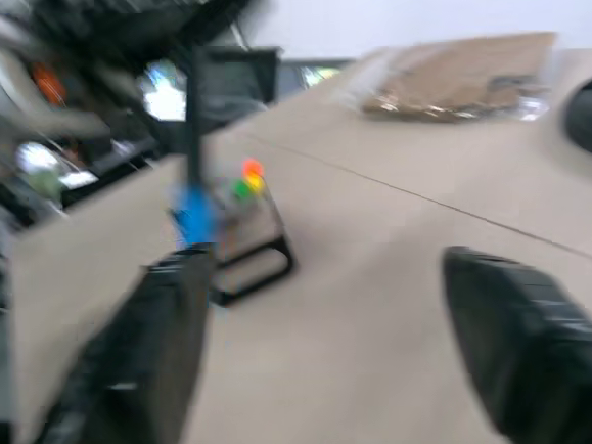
Q: Compute the depth of the surface at (x=382, y=191) in camera coordinates. Answer in a sentence.
A: The range from the camera to the surface at (x=382, y=191) is 15.6 inches.
Q: What's nearer the camera in this picture, the surface at (x=452, y=266) or the surface at (x=56, y=111)? Answer in a sentence.
A: Between the surface at (x=56, y=111) and the surface at (x=452, y=266), the nearer to the camera turns out to be the surface at (x=452, y=266).
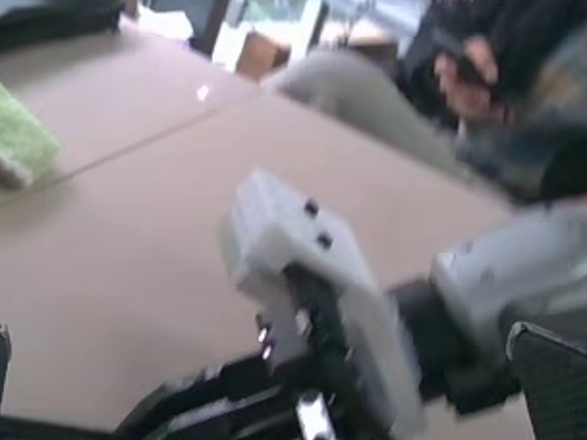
Q: Compute the depth of the surface at (x=358, y=327) in camera coordinates. Answer in a sentence.
A: The range from the camera to the surface at (x=358, y=327) is 10.2 inches.
Q: What's nearer the camera in this picture, the surface at (x=458, y=120) or the surface at (x=226, y=85)? Answer in a sentence.
A: Between the surface at (x=226, y=85) and the surface at (x=458, y=120), the nearer to the camera turns out to be the surface at (x=226, y=85).
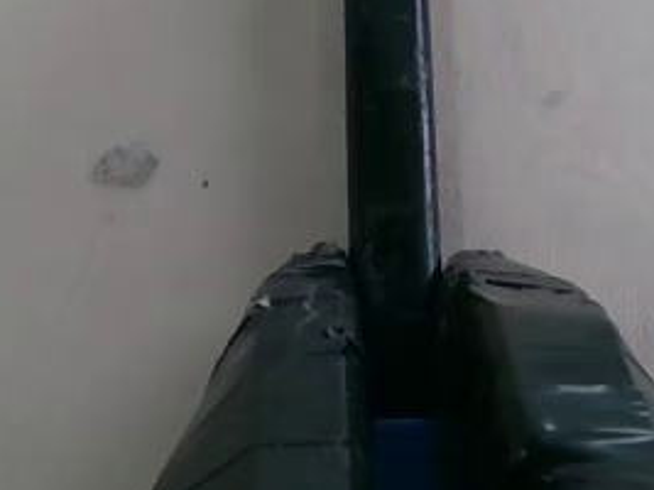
Q: Compute the depth of the surface at (x=8, y=177) in camera coordinates. Answer in a sentence.
A: The range from the camera to the surface at (x=8, y=177) is 4.3 inches.
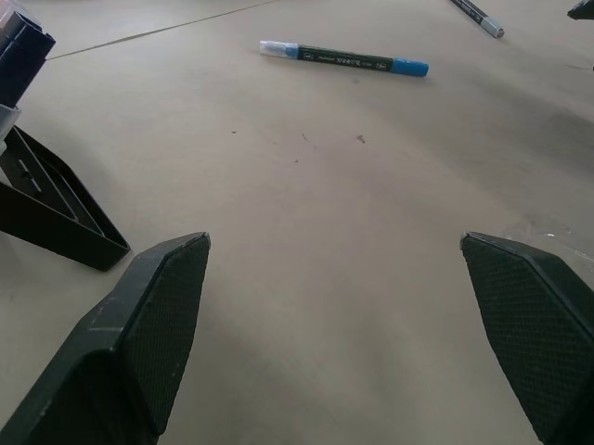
Q: Compute the depth of the surface at (x=46, y=180) in camera coordinates. Answer in a sentence.
A: The range from the camera to the surface at (x=46, y=180) is 5.7 inches.
